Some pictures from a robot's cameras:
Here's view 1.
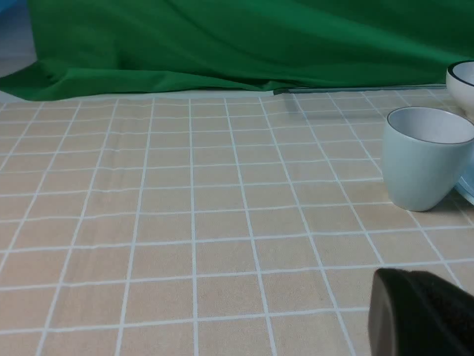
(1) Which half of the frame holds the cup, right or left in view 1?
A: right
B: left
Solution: A
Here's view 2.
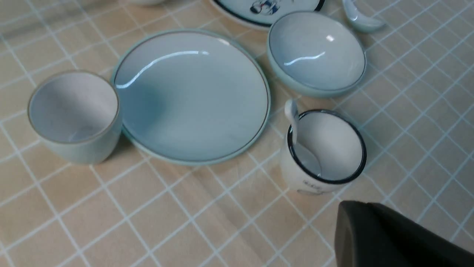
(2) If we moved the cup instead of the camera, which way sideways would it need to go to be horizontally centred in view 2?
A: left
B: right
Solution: B
